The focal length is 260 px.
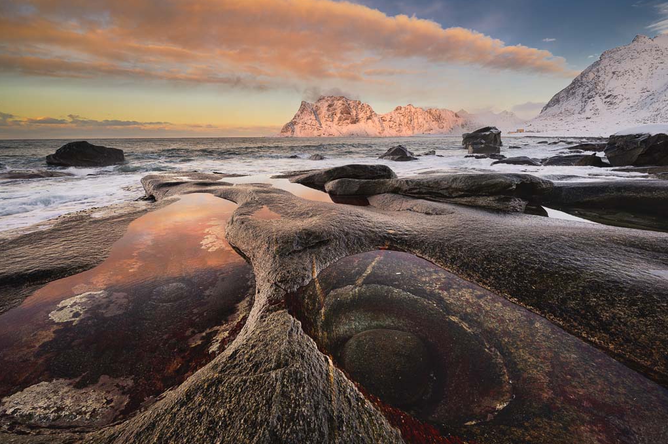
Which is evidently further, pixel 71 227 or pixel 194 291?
pixel 71 227

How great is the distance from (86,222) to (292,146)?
42.6m

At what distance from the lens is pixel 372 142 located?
62507 mm

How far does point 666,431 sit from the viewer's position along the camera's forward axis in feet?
5.16

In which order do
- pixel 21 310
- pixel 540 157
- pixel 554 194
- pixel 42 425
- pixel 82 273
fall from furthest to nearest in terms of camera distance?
pixel 540 157
pixel 554 194
pixel 82 273
pixel 21 310
pixel 42 425

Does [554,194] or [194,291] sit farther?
[554,194]

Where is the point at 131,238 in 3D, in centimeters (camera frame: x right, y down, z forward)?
(-329, 26, 405)

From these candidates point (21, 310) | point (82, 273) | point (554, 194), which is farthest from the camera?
point (554, 194)

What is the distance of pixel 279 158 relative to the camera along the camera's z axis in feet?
75.8

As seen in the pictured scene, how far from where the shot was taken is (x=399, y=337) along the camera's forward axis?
2178 millimetres

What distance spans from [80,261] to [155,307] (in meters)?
1.79

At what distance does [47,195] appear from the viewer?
302 inches

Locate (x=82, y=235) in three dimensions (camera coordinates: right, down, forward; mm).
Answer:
(-4204, 212, 4103)

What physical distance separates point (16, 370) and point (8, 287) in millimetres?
1600

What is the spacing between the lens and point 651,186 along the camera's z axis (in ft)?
19.3

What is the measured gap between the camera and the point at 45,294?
2.61m

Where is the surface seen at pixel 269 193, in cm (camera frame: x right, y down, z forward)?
(-152, -66, 591)

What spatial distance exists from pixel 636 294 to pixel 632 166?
15.2m

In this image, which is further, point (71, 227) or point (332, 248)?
point (71, 227)

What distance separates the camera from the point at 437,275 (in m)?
2.96

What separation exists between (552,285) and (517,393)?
48.8 inches

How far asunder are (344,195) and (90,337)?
5769 millimetres

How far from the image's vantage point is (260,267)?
10.2 ft
